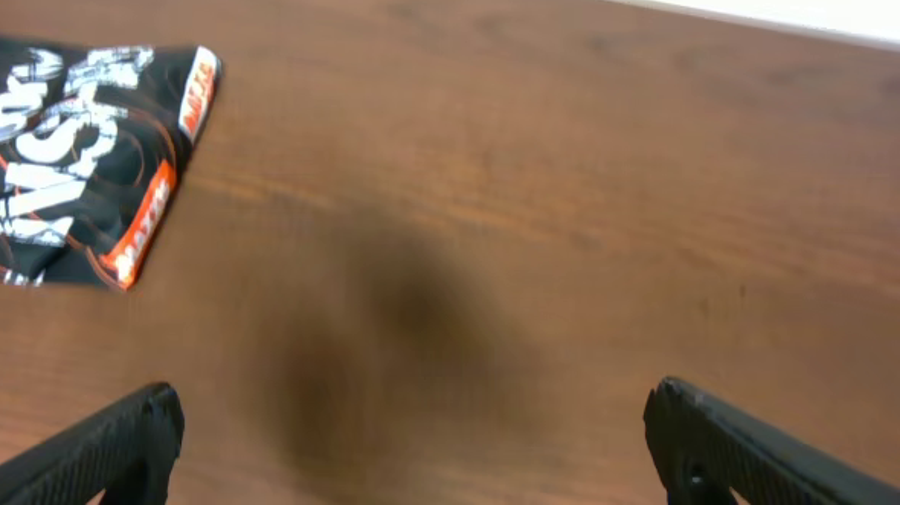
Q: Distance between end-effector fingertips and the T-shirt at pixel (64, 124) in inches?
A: About 12.4 in from the T-shirt.
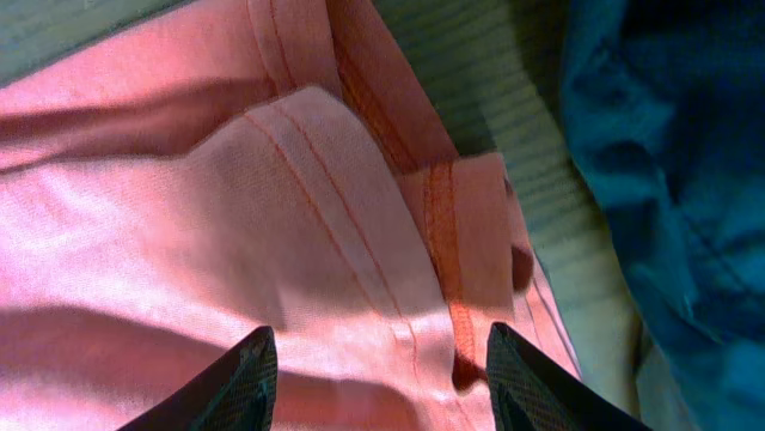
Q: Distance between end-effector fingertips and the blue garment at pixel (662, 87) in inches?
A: About 3.6 in from the blue garment.
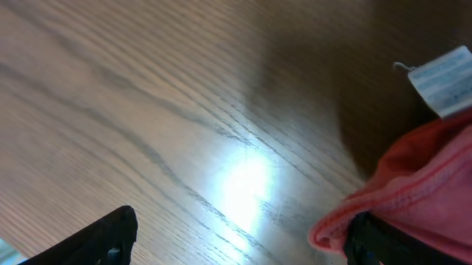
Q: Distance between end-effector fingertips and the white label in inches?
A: About 5.7 in from the white label.
